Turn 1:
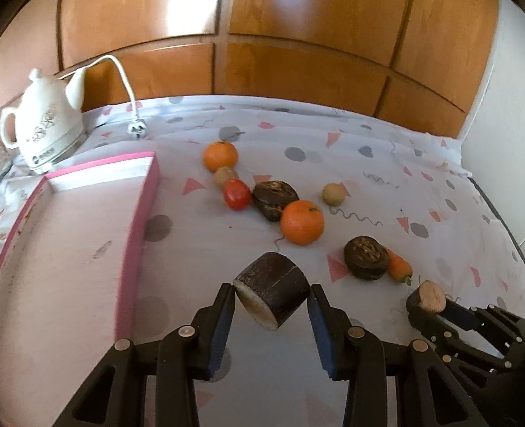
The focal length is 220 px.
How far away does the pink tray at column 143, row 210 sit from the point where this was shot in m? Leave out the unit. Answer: 0.176
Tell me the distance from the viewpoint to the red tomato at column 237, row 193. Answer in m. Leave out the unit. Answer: 0.201
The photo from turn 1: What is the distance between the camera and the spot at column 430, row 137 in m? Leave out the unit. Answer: 0.440
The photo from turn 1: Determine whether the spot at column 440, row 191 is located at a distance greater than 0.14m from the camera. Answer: Yes.
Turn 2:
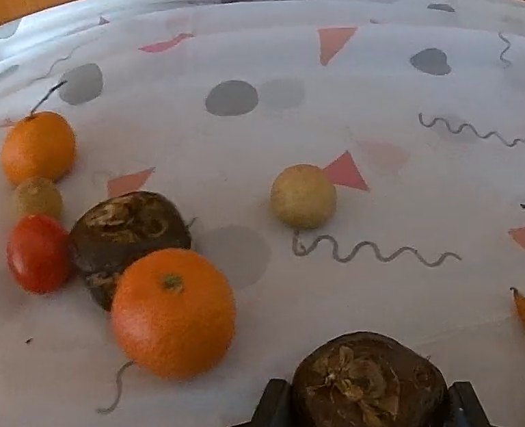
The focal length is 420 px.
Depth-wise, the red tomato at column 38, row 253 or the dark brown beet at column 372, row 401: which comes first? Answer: dark brown beet
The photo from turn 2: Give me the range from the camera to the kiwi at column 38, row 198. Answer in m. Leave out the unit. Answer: 0.160
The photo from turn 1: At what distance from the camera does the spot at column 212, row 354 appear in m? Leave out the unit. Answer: 0.067
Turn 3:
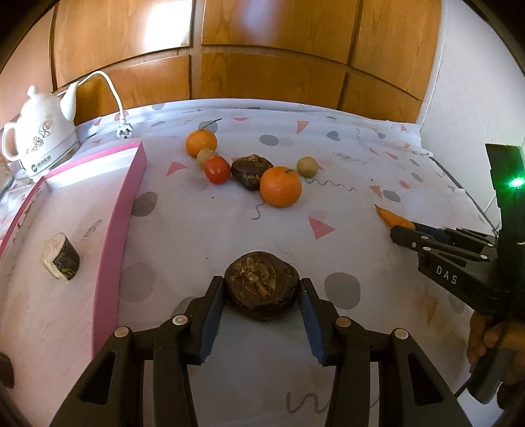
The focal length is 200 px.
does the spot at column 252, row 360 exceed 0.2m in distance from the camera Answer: No.
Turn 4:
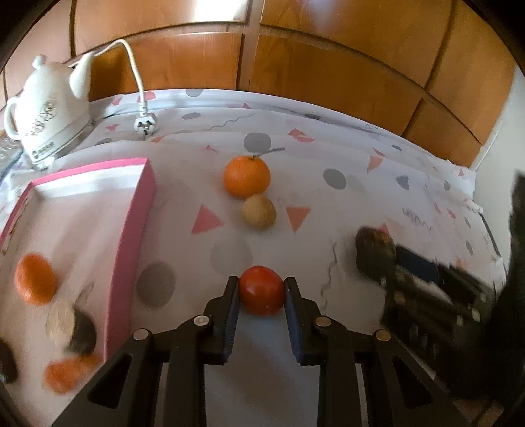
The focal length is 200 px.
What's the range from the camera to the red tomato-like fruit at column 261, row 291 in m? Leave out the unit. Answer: 0.106
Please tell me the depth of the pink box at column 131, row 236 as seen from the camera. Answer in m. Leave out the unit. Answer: 0.112
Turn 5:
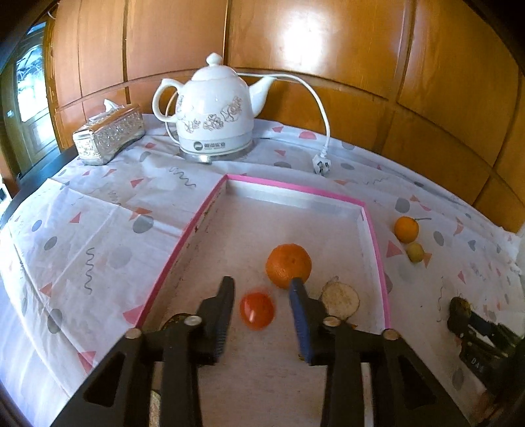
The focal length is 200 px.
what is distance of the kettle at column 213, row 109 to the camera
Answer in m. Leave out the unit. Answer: 0.268
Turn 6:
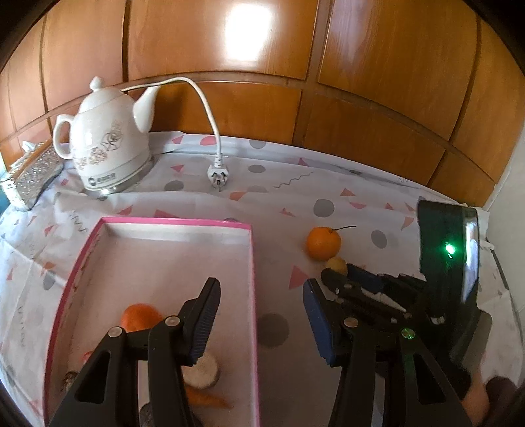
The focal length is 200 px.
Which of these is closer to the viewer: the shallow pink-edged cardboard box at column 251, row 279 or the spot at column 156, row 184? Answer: shallow pink-edged cardboard box at column 251, row 279
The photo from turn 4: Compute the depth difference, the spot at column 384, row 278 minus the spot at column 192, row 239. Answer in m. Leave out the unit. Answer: -0.024
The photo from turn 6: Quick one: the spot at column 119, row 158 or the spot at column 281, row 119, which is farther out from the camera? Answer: spot at column 281, row 119
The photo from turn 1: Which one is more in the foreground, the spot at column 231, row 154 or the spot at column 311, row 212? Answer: spot at column 311, row 212
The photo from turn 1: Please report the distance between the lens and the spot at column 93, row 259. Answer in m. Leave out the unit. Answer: 0.148
